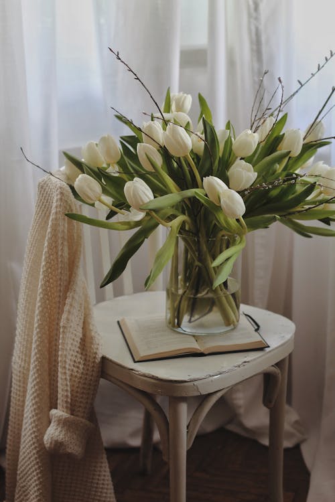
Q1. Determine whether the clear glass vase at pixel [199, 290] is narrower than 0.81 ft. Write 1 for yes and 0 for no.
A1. 1

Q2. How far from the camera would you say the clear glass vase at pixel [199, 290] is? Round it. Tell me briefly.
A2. 6 ft.

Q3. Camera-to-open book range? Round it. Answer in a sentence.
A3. The open book sits about 6 ft away.

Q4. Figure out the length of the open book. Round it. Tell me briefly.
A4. Best guess, 1 ft.

